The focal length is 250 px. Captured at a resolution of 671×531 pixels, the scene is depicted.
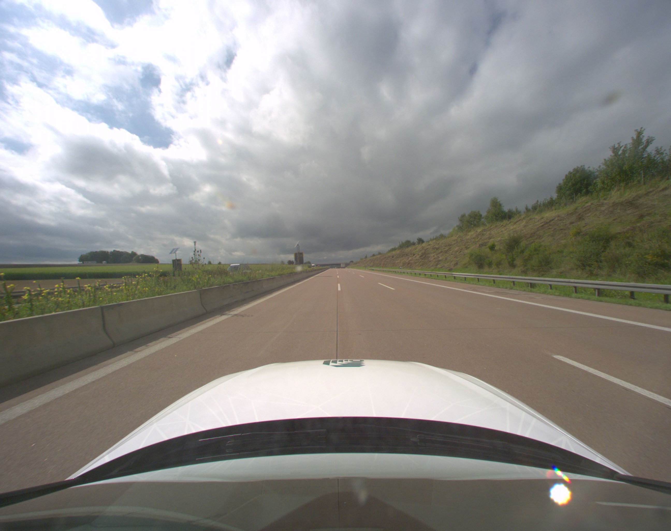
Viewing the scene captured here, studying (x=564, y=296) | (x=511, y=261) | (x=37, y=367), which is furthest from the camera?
(x=511, y=261)

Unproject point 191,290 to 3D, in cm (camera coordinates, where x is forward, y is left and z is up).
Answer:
(843, 501, -86)

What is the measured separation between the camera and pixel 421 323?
6.50 metres

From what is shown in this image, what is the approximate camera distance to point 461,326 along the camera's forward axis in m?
6.04

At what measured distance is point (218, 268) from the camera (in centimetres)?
1203

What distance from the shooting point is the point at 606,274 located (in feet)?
45.9

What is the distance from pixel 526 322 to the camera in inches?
251

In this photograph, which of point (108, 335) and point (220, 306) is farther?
point (220, 306)

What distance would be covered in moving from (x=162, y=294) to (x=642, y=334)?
37.2 feet

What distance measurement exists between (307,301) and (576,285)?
12.3 meters

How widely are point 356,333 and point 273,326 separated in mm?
2207

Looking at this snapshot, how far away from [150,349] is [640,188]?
32159 mm

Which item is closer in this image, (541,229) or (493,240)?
(541,229)

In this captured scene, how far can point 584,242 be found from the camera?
16.0 meters

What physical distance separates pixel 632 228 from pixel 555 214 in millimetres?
12118

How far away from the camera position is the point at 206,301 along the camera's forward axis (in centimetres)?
883

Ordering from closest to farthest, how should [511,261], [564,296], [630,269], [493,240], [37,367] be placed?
[37,367] → [564,296] → [630,269] → [511,261] → [493,240]

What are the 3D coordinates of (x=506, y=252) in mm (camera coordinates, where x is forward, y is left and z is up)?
(24953, -16527, 1097)

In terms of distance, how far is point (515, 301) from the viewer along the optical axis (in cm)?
996

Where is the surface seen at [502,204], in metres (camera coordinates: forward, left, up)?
(48.60, -31.50, 11.40)

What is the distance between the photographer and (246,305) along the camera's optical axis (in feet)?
32.9

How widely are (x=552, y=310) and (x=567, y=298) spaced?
3.58 m
